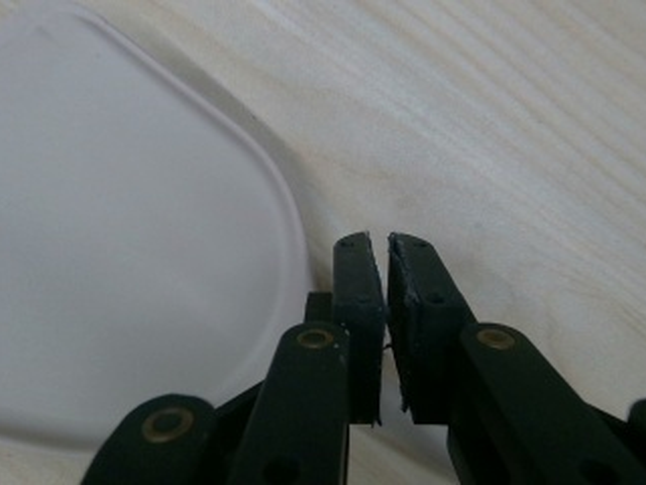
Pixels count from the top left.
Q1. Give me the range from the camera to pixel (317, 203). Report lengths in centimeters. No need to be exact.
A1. 13

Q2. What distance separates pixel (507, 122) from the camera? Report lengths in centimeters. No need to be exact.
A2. 13

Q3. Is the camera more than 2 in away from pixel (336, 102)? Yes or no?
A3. yes

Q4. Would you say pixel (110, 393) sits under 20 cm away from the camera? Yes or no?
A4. yes

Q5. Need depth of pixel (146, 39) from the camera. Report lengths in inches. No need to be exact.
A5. 5

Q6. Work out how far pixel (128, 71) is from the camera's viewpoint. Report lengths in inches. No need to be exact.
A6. 5

